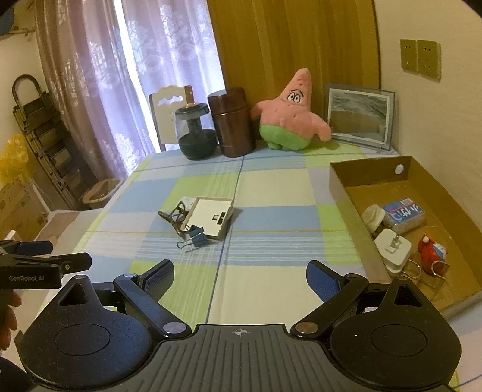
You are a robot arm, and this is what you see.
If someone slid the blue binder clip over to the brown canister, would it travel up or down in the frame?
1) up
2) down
1

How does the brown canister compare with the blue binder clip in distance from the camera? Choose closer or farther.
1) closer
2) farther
2

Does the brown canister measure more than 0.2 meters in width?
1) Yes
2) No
2

